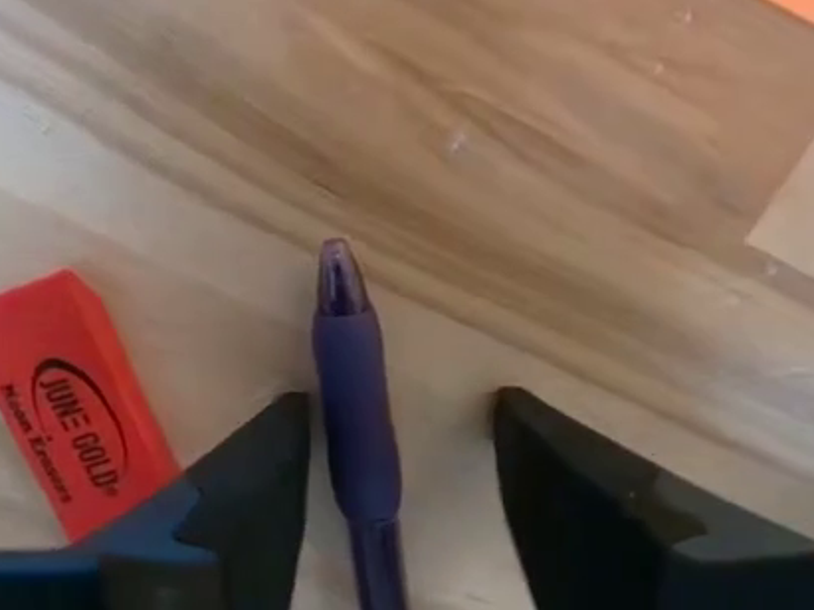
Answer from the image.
Poking the red eraser so it moves away from the image's vertical centre line: right or left side?
(A) left
(B) right
Answer: (B) right
If the red eraser were pushed a little toward the right edge of the frame, would it get farther from the centre?
(A) no
(B) yes
Answer: (A) no
